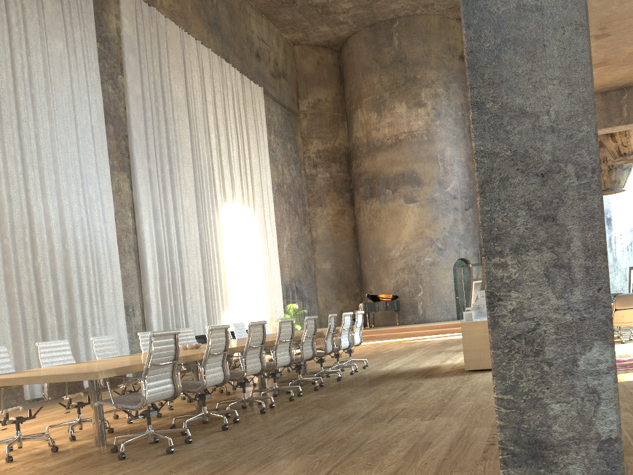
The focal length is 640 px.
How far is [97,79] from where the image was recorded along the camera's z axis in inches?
543

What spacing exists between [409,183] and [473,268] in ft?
78.2

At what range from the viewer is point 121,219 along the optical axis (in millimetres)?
13981

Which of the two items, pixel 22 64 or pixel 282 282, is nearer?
pixel 22 64

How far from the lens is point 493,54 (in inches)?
100

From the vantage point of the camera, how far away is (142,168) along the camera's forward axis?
14.8 metres

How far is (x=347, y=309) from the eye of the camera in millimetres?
25559

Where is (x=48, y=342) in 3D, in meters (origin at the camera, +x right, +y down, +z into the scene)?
(-2.84, 1.11, 6.74)

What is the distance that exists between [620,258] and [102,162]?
676 inches

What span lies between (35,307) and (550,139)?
1032 cm

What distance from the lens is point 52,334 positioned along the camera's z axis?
1122 centimetres

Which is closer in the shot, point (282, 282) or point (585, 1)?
point (585, 1)

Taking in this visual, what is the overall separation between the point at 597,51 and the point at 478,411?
4817 millimetres

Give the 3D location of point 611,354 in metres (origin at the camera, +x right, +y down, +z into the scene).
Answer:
(1.09, 0.43, 2.30)

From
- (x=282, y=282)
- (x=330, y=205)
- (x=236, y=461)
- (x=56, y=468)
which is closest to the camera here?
(x=236, y=461)

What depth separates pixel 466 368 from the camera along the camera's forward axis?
900 centimetres

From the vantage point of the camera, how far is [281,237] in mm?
22483

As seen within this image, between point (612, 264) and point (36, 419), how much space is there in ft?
63.7

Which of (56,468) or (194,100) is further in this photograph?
(194,100)

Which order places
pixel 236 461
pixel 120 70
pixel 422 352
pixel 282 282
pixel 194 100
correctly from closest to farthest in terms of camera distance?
1. pixel 236 461
2. pixel 422 352
3. pixel 120 70
4. pixel 194 100
5. pixel 282 282

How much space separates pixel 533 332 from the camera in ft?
7.87

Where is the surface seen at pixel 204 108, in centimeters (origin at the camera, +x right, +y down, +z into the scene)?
(-301, -340, 1801)

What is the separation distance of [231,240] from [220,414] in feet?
39.9
